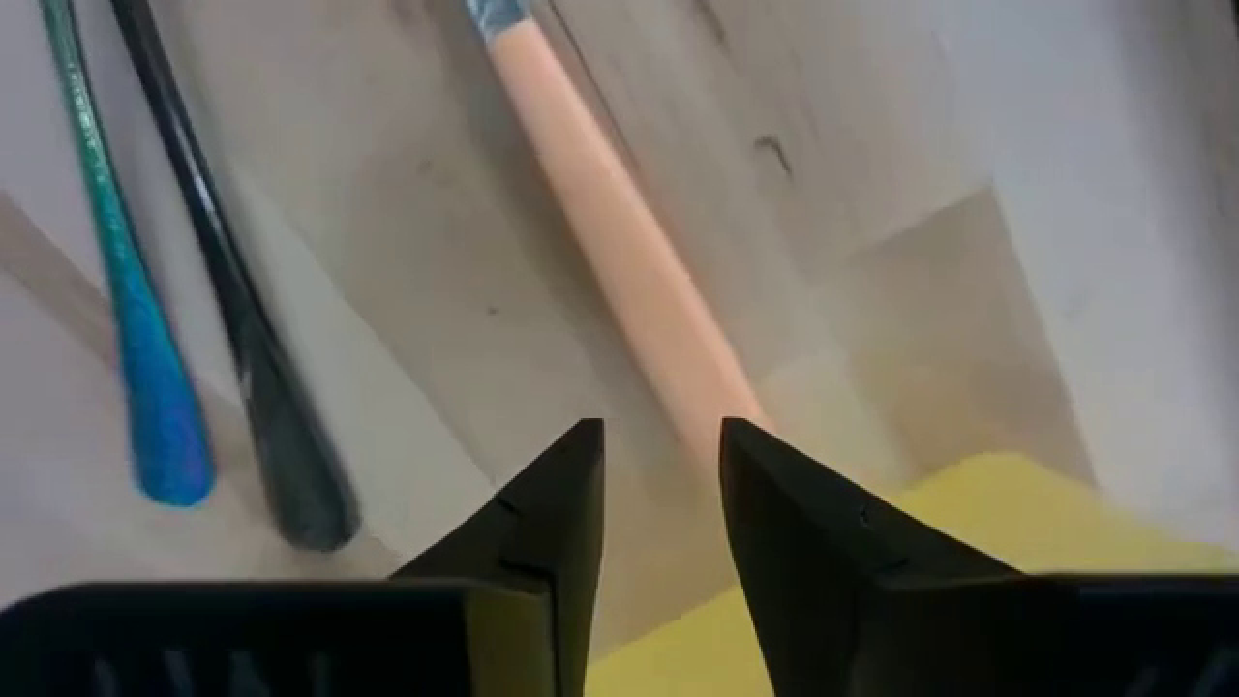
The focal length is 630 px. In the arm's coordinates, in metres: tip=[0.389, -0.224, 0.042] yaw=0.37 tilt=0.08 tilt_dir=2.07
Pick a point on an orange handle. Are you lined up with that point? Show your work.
Orange handle: pixel (686, 357)
Where the gripper would land: (664, 375)
Gap right in the picture: about 0.005 m
Gap up in the picture: about 0.005 m
Picture right, in the arm's axes = (cos(yaw), sin(yaw)) = (cos(0.37), sin(0.37)) = (0.932, 0.362)
Picture up, in the arm's axes = (-sin(yaw), cos(yaw)) = (-0.362, 0.932)
Move = gap right * picture right + gap up * picture up = 0.005 * (0.932, 0.362) + 0.005 * (-0.362, 0.932) = (0.003, 0.006) m
Target = tip + move = (0.389, -0.224) + (0.003, 0.006) = (0.392, -0.218) m
Length of the move = sqrt(0.003^2 + 0.006^2) = 0.007 m
Lined up (within 0.02 m)? 0.007 < 0.02, so yes
